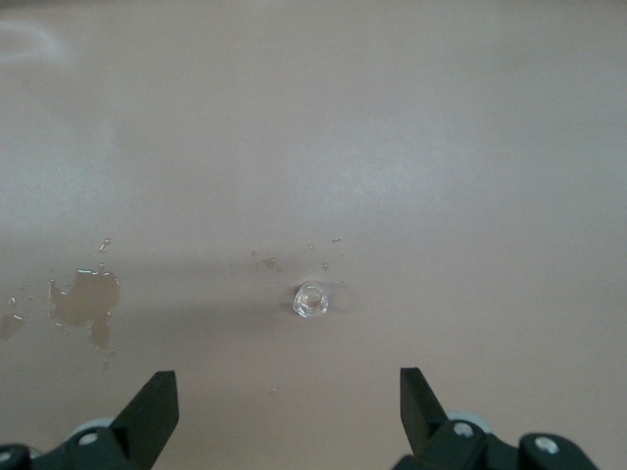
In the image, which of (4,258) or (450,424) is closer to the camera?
(450,424)

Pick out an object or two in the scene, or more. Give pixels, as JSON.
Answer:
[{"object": "glass", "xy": [312, 299]}]

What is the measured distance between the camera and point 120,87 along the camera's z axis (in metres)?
0.619

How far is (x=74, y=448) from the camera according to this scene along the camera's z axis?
9.9 centimetres

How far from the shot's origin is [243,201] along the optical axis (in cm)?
63.3

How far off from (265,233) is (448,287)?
32.4cm

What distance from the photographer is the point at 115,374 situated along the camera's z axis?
65.1 centimetres

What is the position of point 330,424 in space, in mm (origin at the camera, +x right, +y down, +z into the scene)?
(26, 329, 660)

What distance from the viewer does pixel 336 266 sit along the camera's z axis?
641 mm

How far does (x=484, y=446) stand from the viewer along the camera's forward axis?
0.098 metres

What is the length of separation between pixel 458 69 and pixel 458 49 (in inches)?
1.24

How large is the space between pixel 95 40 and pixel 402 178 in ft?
1.809

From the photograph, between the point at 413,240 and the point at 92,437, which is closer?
the point at 92,437

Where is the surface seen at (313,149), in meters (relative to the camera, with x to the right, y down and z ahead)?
(-0.005, -0.144, 0.628)

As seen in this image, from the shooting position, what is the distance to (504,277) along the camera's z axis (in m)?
0.644

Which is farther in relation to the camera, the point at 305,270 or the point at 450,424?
the point at 305,270

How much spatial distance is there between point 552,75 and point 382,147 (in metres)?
0.304

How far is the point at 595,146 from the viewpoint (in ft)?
2.063
